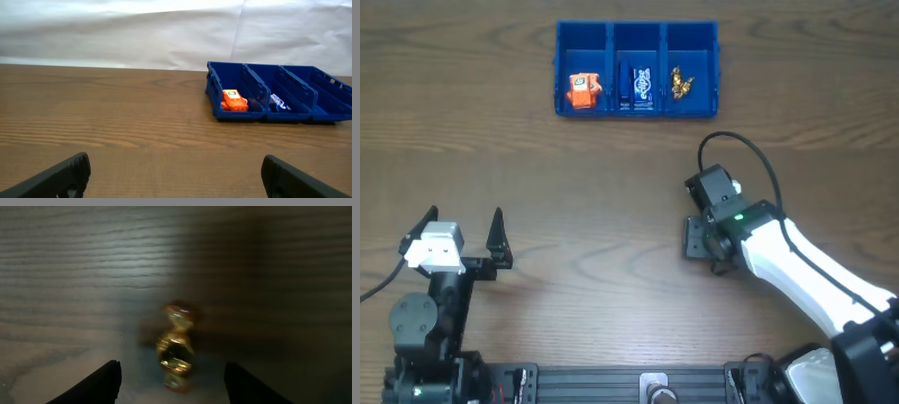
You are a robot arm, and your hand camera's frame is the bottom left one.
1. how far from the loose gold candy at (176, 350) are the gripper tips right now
Approximately 0.8 cm.
